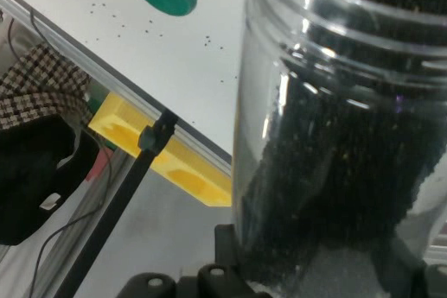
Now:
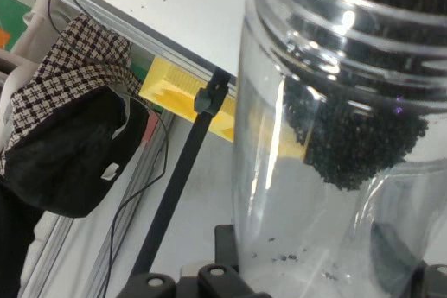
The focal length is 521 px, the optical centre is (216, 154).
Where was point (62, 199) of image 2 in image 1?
out of view
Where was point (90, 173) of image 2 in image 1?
[29, 200]
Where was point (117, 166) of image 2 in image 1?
[58, 196]
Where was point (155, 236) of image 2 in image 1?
[80, 268]
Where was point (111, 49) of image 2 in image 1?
[69, 80]
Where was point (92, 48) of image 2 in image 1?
[49, 76]
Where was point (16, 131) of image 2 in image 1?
out of view
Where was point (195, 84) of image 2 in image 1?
[143, 121]
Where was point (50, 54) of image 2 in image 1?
[5, 76]
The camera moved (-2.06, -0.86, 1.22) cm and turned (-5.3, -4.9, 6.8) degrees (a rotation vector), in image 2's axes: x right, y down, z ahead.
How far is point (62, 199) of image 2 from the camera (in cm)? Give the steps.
Same point in image 1: out of view, so can't triangulate
Estimated depth ~ 129.3 cm
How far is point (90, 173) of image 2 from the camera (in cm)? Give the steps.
Same point in image 1: (29, 200)
Lens distortion: small
Without the rotation = (29, 200) rotated by (5.3, 4.9, -6.8) degrees = (82, 170)
Shift in x = 82 - 90 = -8 px, too small to triangulate
Estimated depth ~ 130.7 cm
